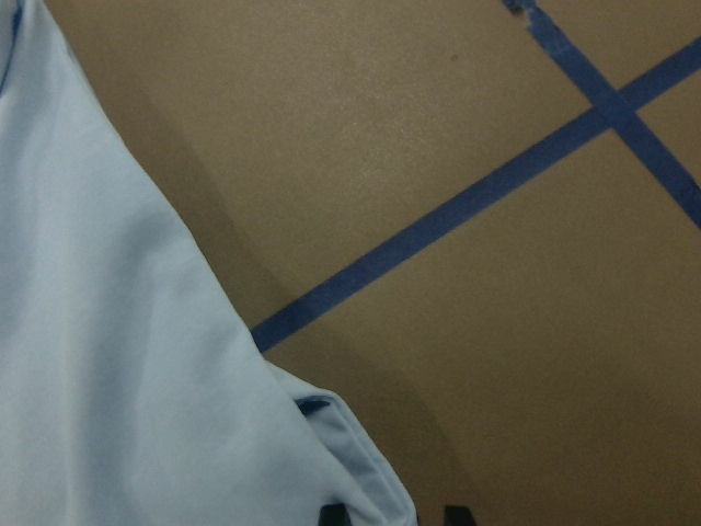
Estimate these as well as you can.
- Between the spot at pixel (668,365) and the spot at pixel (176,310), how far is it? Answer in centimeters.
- about 16 centimetres
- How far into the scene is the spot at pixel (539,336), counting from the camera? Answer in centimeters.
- about 17 centimetres
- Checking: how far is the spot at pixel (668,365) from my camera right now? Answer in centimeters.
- about 16 centimetres
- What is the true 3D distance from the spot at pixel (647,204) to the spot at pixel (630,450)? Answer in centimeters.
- about 8 centimetres
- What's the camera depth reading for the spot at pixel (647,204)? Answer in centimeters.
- about 17 centimetres
